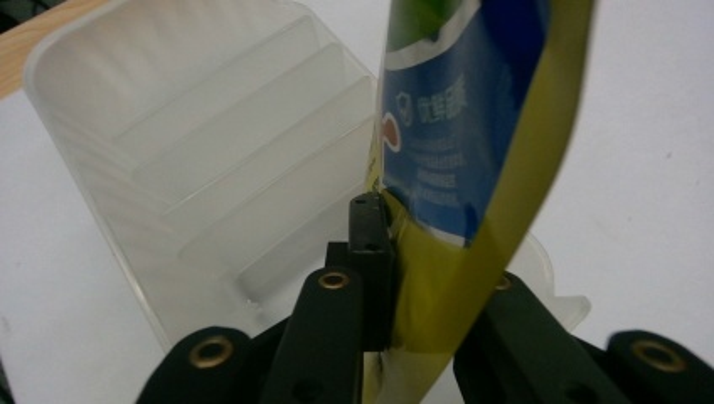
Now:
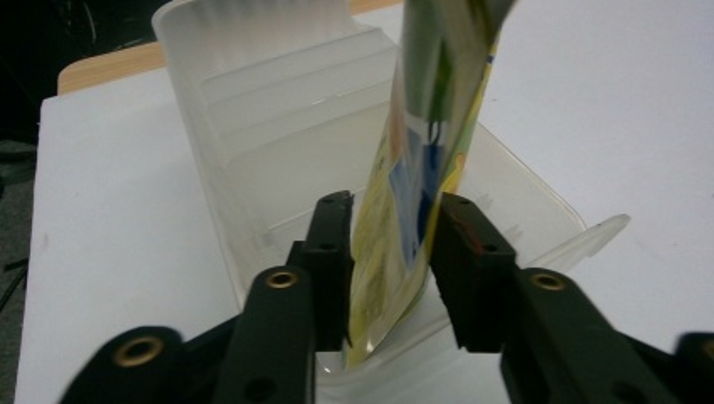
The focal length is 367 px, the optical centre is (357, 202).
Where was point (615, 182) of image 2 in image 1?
[576, 153]
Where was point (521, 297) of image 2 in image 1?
on the gripper
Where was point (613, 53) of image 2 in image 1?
out of view
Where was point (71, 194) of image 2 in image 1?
[12, 263]
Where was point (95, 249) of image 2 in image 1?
[63, 324]
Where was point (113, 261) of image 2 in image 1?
[87, 334]
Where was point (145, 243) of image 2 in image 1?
[114, 307]
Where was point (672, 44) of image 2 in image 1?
out of view
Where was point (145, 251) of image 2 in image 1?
[117, 316]
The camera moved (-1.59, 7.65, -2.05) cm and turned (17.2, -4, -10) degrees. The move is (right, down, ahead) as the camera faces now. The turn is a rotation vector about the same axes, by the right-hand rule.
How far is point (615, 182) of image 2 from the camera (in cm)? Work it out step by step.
In image 1: (576, 153)
Lens distortion: small
With the camera's turn undone = (576, 153) rotated by (-17.2, 4, 10) degrees = (613, 308)
Shift in y = 308 - 182 = 126 px
Pixels from centre = 308 - 202 = 106 px
Depth = (focal length * move down - pixels from centre * move ahead) / shift = (367 * 7.65 - 106 * (-2.05)) / 126 = (2807.55 - (-217.3)) / 126 = 3024.85 / 126 = 24.0 cm
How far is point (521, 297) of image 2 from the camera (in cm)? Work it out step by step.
In image 1: it moves with the camera, so can't triangulate
Depth ≈ 6.7 cm
